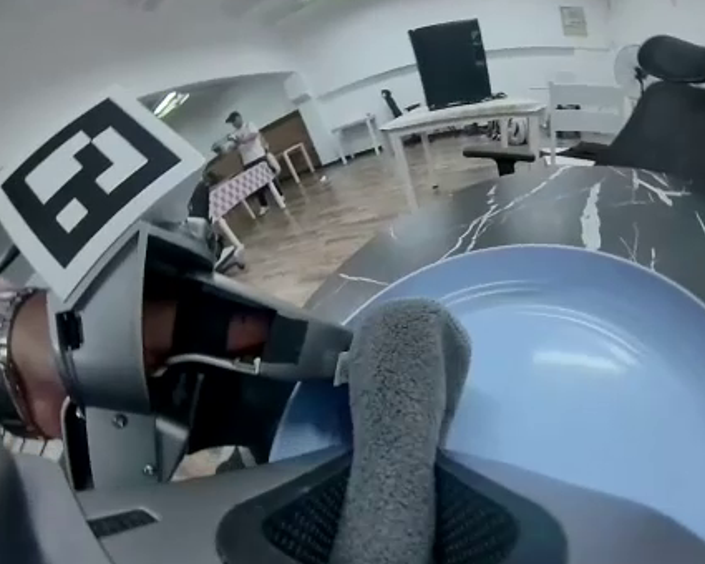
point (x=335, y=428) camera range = 12.1 centimetres
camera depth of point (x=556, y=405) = 9.0 centimetres
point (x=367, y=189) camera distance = 313.8 centimetres
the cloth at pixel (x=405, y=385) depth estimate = 9.0 centimetres
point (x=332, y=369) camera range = 11.2 centimetres
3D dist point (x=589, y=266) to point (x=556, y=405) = 9.3 centimetres
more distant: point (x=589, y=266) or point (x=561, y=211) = Point (x=561, y=211)
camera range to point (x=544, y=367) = 10.7 centimetres
